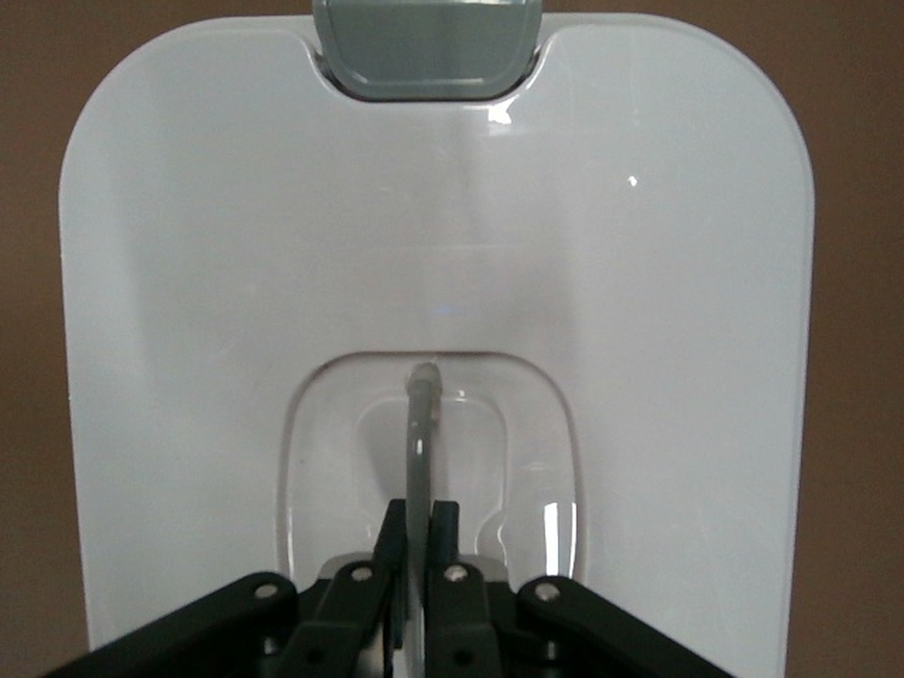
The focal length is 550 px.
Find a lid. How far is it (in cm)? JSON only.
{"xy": [213, 283], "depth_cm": 16.2}
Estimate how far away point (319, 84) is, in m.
0.15
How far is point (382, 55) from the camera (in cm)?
14.6
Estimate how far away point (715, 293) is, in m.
0.16
